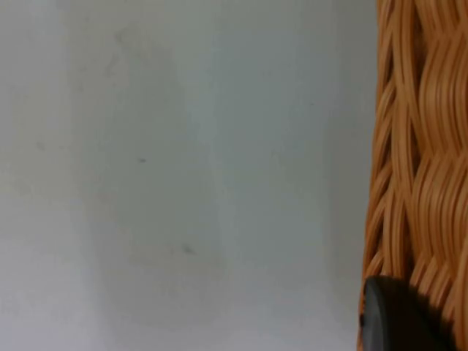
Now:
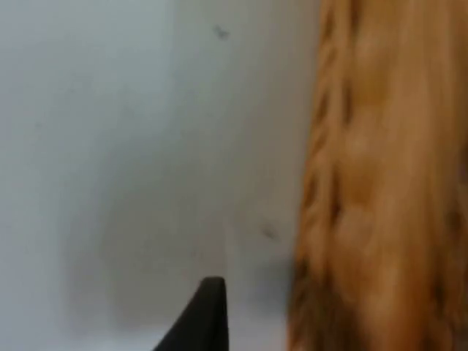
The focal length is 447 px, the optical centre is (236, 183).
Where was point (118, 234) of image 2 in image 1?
[108, 252]
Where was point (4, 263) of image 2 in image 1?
[58, 267]
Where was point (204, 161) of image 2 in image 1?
[148, 215]
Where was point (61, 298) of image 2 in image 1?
[84, 283]
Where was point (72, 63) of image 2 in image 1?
[82, 180]
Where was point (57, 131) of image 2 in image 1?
[77, 208]
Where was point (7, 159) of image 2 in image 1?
[58, 222]
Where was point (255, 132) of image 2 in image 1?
[174, 199]
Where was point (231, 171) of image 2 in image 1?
[164, 219]
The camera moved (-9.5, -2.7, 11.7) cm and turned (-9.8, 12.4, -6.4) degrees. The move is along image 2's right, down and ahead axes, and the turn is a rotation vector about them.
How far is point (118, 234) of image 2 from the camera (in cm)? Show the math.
Match in image 1: (108, 252)
Lens distortion: small
With the camera's turn undone = (108, 252) rotated by (9.8, -12.4, 6.4) degrees = (-7, 156)
Shift in x = -7 − 118 = -125 px
Pixels from centre = -7 − 236 = -243 px
Depth = (focal length × move right − pixels from centre × move ahead) ÷ shift = (447 × (-9.5) − (-243) × 11.7) ÷ (-125) = (-4246.5 − (-2843.1)) ÷ (-125) = -1403.4 ÷ (-125) = 11.2 cm
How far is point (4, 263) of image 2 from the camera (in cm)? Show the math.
Match in image 1: (58, 267)
Lens distortion: small
With the camera's turn undone = (58, 267) rotated by (9.8, -12.4, 6.4) degrees = (-68, 167)
Shift in y = 167 − 263 = -96 px
Pixels from centre = 167 − 183 = -16 px
Depth = (focal length × move down − pixels from centre × move ahead) ÷ shift = (447 × (-2.7) − (-16) × 11.7) ÷ (-96) = (-1206.9 − (-187.2)) ÷ (-96) = -1019.7 ÷ (-96) = 10.6 cm
